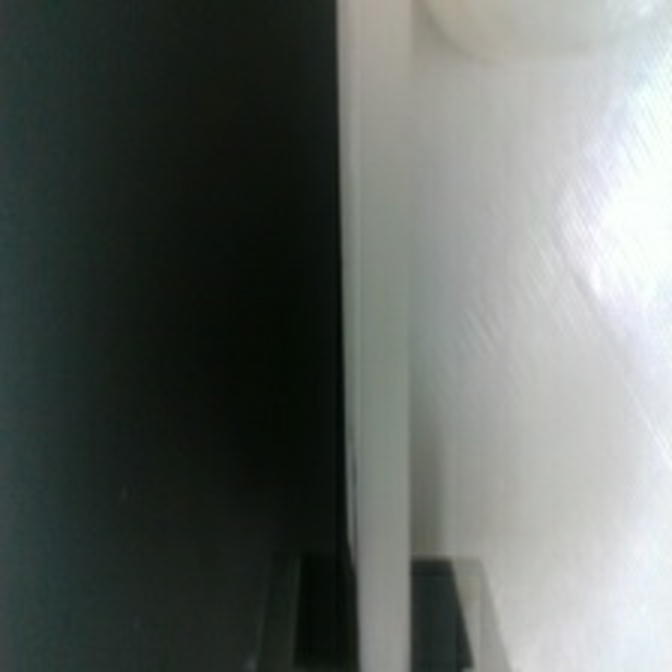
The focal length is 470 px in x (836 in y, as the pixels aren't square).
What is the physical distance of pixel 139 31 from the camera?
0.271 feet

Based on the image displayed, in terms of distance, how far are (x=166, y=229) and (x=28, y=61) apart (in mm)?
28

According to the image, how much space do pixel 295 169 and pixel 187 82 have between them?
0.068 ft

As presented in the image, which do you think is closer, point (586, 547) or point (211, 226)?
point (211, 226)

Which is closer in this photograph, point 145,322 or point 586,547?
point 145,322

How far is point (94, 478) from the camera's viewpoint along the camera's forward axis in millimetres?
93

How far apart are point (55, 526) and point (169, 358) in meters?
0.03

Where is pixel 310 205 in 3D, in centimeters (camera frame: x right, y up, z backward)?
(-0.6, 1.4, -9.1)

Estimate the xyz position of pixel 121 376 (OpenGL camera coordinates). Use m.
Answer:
(-0.042, -0.005, -0.090)

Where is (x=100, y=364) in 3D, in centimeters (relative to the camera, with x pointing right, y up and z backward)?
(-4.5, -0.4, -9.0)

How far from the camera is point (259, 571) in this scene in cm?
9.8

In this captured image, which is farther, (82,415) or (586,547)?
(586,547)

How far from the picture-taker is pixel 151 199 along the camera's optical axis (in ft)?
0.28

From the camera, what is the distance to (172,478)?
0.09 metres

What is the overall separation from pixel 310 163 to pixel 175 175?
0.03 meters

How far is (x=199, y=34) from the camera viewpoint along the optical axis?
0.08m

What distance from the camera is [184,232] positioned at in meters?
0.09

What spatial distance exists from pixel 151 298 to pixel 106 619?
39 millimetres

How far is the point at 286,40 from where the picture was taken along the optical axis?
8.5 cm

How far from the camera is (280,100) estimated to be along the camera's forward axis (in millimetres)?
87
